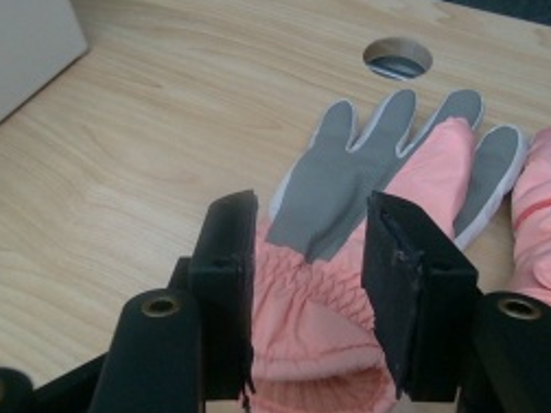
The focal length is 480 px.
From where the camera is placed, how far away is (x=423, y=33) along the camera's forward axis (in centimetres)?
37.0

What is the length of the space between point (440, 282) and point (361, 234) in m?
0.145

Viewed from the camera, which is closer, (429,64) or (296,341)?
(296,341)

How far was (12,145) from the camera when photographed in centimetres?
31.6

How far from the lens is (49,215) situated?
0.922ft

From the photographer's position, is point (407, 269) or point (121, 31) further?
point (121, 31)

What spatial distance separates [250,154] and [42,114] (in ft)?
0.509

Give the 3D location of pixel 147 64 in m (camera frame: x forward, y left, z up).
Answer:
(0.361, 0.098, 0.108)

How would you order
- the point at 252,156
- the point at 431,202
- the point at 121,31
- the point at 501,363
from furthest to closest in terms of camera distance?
the point at 121,31, the point at 252,156, the point at 431,202, the point at 501,363

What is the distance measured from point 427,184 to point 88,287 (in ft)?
0.595

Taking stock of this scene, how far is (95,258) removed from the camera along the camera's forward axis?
26.3 centimetres

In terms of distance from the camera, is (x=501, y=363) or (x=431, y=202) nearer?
(x=501, y=363)

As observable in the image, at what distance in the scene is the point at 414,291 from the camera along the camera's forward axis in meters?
0.076

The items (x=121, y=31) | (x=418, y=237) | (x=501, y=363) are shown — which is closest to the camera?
(x=501, y=363)

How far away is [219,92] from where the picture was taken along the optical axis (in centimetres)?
33.9

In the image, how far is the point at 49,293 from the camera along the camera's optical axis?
0.251 m

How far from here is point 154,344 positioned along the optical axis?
6.2cm

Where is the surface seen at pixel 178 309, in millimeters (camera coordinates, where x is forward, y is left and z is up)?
(70, 14, -15)

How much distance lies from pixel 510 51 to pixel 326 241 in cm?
23.8

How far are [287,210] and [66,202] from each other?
0.465ft

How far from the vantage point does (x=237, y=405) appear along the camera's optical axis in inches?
8.45

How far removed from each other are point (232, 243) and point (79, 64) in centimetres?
33.8

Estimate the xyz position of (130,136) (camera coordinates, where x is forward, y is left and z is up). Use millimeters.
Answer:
(317, 98, 47)
